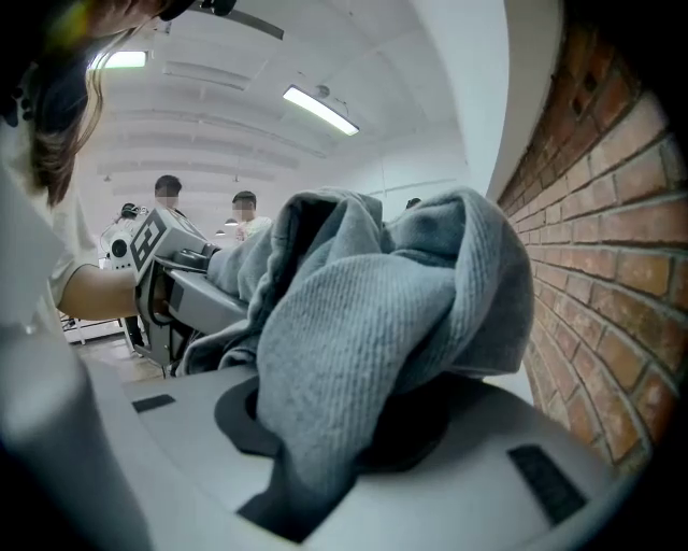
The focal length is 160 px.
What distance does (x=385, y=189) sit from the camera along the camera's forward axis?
2715 millimetres

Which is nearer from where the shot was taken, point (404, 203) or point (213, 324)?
point (213, 324)

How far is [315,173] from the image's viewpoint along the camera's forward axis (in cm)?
366.9

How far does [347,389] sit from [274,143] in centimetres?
414.6

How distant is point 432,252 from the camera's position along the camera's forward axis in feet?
0.244

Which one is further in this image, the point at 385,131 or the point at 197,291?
the point at 385,131

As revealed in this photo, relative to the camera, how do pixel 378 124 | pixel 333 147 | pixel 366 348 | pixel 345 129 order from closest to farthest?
1. pixel 366 348
2. pixel 345 129
3. pixel 378 124
4. pixel 333 147

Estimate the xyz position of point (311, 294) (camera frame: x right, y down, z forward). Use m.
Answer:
(-0.010, 0.008, 0.065)

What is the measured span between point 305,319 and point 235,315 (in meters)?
0.055

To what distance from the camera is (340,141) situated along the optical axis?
2.856m

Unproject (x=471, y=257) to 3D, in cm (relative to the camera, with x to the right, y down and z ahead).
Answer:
(5.6, -0.7, 5.6)

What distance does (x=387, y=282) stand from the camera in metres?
0.062

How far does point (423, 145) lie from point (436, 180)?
2.189 ft

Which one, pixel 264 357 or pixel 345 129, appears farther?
pixel 345 129

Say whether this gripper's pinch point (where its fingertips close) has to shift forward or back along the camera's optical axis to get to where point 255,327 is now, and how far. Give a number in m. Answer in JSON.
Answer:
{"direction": "back", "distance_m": 0.033}

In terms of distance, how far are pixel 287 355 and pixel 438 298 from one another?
6.5 centimetres

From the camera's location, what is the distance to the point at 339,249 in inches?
3.02

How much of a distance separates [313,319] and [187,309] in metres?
0.095

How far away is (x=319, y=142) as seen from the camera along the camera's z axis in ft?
9.309

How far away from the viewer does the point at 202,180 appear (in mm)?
2805

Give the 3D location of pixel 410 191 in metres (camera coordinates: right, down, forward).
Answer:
(1.248, -1.408, 2.451)

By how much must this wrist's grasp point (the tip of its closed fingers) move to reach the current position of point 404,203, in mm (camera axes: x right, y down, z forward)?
(1181, -1260, 2452)

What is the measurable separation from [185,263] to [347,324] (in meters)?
0.170

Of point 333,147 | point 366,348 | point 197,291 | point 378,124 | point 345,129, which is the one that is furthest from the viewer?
point 333,147

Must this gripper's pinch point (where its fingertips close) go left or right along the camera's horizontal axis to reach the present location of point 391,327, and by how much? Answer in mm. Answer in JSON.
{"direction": "right", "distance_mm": 26}

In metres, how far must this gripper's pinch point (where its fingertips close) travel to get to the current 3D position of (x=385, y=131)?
3.592

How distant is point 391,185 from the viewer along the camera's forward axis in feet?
8.609
